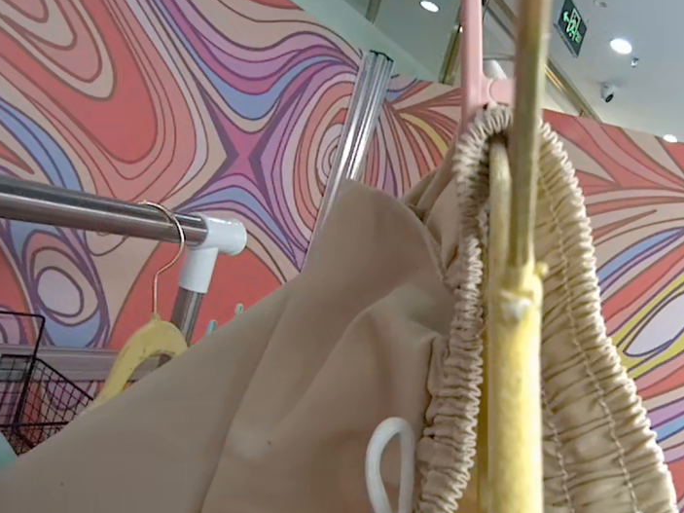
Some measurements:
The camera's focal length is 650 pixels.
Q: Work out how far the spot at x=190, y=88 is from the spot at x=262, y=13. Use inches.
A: 5.6
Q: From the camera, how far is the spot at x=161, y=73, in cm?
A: 89.2
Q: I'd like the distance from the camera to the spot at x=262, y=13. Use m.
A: 0.967
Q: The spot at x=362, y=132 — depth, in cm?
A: 110.6
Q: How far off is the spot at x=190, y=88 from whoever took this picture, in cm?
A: 92.1
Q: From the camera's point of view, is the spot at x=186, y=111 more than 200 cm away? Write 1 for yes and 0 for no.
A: 0
